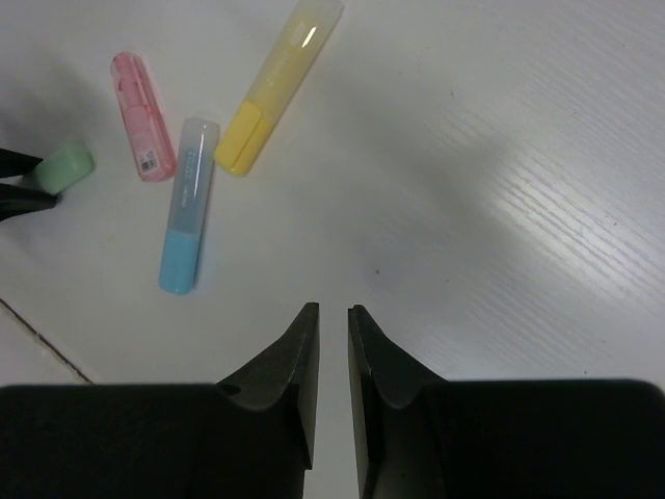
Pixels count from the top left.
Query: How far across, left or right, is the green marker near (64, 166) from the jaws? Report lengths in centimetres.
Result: 19.5cm to the left
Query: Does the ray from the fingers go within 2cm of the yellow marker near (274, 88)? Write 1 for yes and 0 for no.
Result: 0
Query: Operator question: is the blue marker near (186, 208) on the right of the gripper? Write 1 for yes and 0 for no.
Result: 0
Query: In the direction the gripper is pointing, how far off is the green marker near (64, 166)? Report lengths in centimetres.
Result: Approximately 16.1cm
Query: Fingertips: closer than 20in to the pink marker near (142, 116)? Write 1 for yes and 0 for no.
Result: 1
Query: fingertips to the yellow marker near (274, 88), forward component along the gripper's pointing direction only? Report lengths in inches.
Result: Approximately 5.7in
